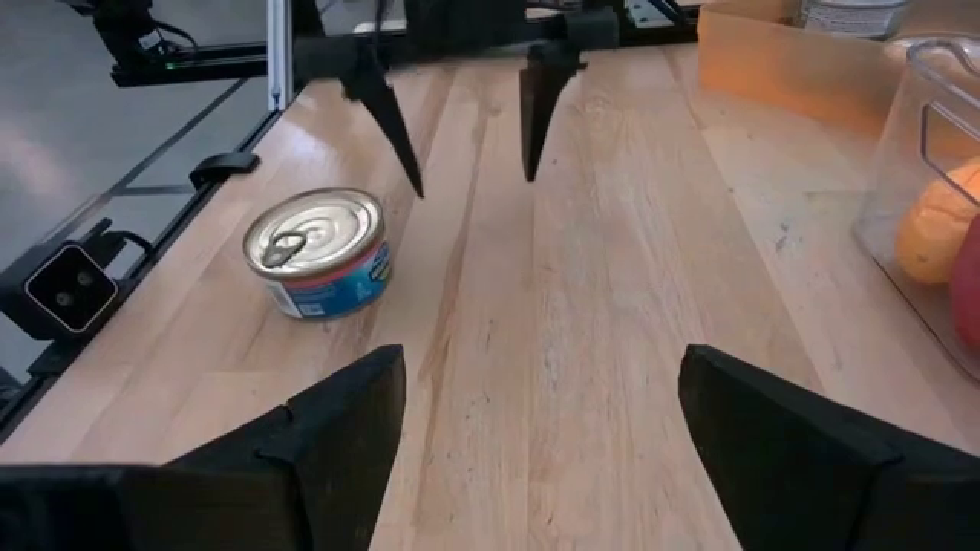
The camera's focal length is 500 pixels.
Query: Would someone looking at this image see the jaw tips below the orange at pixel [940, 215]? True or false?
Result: True.
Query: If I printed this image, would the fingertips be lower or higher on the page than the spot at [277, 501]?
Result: Higher.
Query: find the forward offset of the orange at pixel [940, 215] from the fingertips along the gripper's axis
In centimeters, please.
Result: Around 14.7 cm.
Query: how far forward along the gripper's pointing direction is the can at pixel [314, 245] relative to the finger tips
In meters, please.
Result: Around 0.180 m.
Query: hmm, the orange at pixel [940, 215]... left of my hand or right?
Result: Right.
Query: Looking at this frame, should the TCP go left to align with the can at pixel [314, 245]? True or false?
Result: True.
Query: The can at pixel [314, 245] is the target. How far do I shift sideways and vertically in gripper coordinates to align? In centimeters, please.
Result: 11.5 cm left / 2.8 cm down.
